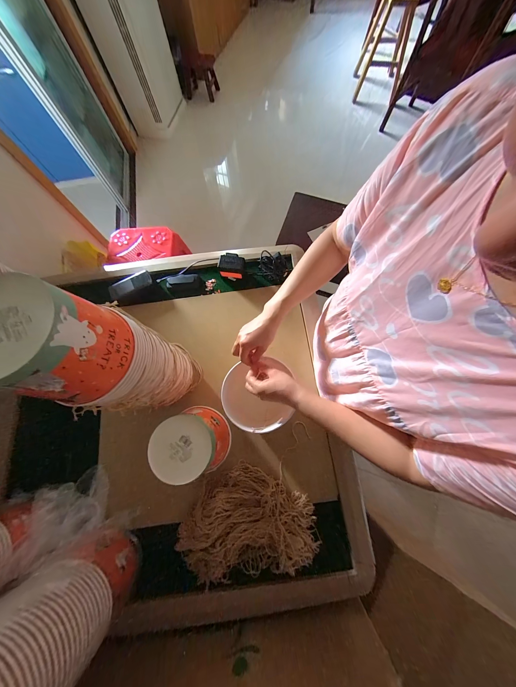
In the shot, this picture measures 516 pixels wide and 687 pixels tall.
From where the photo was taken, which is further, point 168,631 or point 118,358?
point 168,631

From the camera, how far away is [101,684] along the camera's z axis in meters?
0.401

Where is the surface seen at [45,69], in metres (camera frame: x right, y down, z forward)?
(-1.167, -1.509, 1.223)

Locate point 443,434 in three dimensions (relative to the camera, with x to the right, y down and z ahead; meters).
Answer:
(0.197, 0.097, 0.237)

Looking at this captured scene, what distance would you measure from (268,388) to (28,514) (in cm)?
58.5

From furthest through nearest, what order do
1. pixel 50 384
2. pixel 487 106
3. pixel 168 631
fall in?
pixel 168 631
pixel 50 384
pixel 487 106

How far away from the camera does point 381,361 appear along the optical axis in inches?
11.91

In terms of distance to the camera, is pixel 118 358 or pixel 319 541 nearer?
pixel 118 358

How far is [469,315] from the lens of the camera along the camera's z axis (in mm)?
201

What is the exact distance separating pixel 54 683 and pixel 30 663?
0.139 feet

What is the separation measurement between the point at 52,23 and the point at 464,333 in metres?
2.777

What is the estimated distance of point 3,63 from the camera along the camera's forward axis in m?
1.171

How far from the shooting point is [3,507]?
1.542 feet

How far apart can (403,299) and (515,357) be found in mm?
111

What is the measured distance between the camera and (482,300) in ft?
0.626

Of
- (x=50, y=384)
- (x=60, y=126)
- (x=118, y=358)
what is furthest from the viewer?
(x=60, y=126)

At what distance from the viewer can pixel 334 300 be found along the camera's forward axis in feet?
1.320

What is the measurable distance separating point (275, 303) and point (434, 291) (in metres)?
0.257

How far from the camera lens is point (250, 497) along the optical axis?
0.515 metres

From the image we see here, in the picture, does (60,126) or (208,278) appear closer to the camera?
(208,278)

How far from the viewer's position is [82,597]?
0.359m

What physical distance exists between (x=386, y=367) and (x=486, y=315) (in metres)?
0.120

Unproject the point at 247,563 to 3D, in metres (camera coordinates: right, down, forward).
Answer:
(-0.023, 0.476, 0.481)
